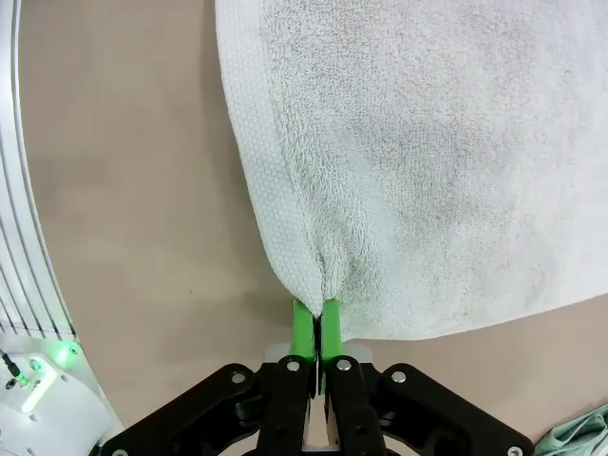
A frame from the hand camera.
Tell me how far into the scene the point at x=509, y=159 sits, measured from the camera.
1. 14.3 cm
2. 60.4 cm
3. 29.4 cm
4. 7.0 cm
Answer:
1.
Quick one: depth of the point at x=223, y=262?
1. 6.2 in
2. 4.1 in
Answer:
1.
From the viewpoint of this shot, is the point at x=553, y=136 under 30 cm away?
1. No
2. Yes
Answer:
2.
